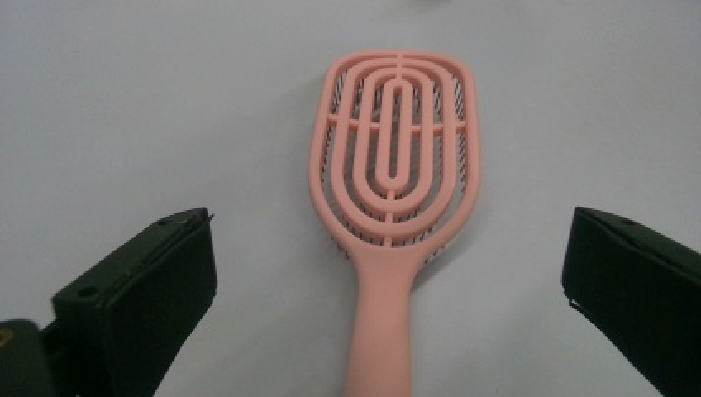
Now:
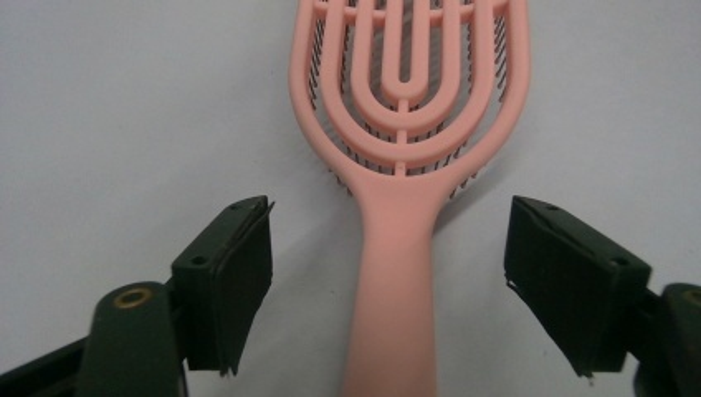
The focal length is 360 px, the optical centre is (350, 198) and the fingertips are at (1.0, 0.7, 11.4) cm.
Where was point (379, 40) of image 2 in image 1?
[374, 143]
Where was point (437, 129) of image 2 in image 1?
[415, 213]
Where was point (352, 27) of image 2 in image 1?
[355, 133]
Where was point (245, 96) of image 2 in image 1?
[264, 174]
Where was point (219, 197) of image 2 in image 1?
[239, 255]
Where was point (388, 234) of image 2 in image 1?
[377, 290]
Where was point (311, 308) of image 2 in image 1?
[313, 350]
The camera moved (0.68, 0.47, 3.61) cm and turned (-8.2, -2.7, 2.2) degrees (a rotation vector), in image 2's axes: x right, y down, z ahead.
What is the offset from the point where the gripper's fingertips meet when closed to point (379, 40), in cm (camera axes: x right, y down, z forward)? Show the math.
Same point in image 1: (374, 143)
Lens distortion: small
Corrected for the turn = (374, 143) rotated by (8.2, 2.7, -2.2) degrees = (389, 87)
Disparity in y = 87 - 40 = 47 px
Pixels from centre = 87 - 198 = -111 px
Depth = (focal length * move down - pixels from centre * move ahead) / disparity = (360 * 0.47 - (-111) * 3.61) / 47 = (169.2 - (-400.71)) / 47 = 569.91 / 47 = 12.1 cm
Right of the camera = (x - centre x) * depth / focal length = (379 - 350) * 12.1 / 360 = 1.0 cm
Down from the camera = (y - centre y) * depth / focal length = (40 - 198) * 12.1 / 360 = -5.3 cm
From the fingertips = (right, down, depth) - fingertips = (1.0, -5.3, 12.1) - (1.0, 0.7, 11.4) = (0.0, -6.0, 0.7) cm
Is that point where the fingertips would close? no
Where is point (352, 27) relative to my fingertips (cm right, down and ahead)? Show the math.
Same point in image 1: (355, 133)
Lens distortion: small
Corrected for the turn = (355, 133) rotated by (8.2, 2.7, -2.2) degrees = (369, 77)
Disparity in y = 77 - 27 = 50 px
Pixels from centre = 77 - 198 = -121 px
Depth = (focal length * move down - pixels from centre * move ahead) / disparity = (360 * 0.47 - (-121) * 3.61) / 50 = (169.2 - (-436.81)) / 50 = 606.01 / 50 = 12.1 cm
Right of the camera = (x - centre x) * depth / focal length = (352 - 350) * 12.1 / 360 = 0.1 cm
Down from the camera = (y - centre y) * depth / focal length = (27 - 198) * 12.1 / 360 = -5.7 cm
From the fingertips = (right, down, depth) - fingertips = (0.1, -5.7, 12.1) - (1.0, 0.7, 11.4) = (-0.9, -6.4, 0.7) cm
Is that point where the fingertips would close? no
